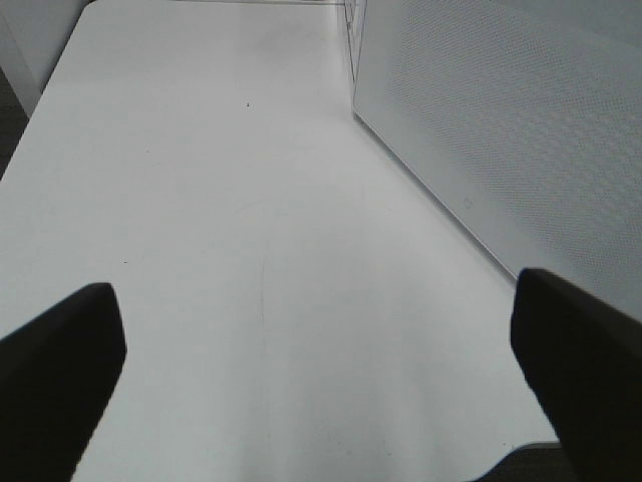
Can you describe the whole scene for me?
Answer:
A smooth, pale flat surface fills most of the view, with a grey, finely textured panel angled across the upper right. Two dark, rounded shapes, probably the gripper's fingers, reach in from the lower left and lower right. Nothing is being held between them.
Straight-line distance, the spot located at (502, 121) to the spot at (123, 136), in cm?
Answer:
Approximately 36.7 centimetres.
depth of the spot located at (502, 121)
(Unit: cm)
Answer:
Approximately 35.1 centimetres.
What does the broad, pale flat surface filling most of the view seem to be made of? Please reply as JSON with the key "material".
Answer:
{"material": "smooth painted metal or plastic"}
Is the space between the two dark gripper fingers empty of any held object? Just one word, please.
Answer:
Yes
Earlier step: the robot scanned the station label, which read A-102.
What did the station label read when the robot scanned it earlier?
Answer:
It read A-102.
